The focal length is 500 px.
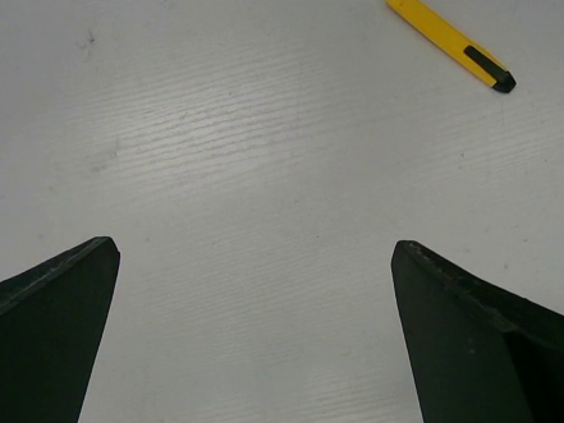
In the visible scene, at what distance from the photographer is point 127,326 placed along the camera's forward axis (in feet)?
1.09

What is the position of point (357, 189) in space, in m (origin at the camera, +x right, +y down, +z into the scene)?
(0.048, -0.014, 0.321)

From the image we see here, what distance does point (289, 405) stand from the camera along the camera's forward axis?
32.2cm

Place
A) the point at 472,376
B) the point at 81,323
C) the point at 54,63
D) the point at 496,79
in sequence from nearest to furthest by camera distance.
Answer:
the point at 472,376, the point at 81,323, the point at 496,79, the point at 54,63

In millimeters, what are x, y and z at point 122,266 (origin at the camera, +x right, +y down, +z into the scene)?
(-107, 37, 332)

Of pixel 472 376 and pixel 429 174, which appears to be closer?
pixel 472 376

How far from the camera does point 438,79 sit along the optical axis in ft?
1.04

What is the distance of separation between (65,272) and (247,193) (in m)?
0.21

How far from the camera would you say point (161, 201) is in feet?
1.09

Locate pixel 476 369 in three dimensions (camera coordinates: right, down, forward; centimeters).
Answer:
(3.5, 2.9, 9.2)

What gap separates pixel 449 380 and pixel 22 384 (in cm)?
8.6

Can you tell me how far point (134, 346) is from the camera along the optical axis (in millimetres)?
330

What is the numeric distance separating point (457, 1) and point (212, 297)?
248mm

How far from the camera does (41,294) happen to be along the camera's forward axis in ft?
0.34

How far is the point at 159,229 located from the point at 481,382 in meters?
0.27

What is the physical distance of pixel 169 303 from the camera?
12.96 inches

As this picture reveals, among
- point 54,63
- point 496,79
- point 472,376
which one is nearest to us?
point 472,376

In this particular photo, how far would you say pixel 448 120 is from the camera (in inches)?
12.50

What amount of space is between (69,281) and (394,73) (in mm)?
260

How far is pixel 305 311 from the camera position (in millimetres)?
322

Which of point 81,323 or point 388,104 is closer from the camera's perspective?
point 81,323

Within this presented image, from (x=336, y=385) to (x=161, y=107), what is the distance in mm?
214

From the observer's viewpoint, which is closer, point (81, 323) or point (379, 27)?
point (81, 323)
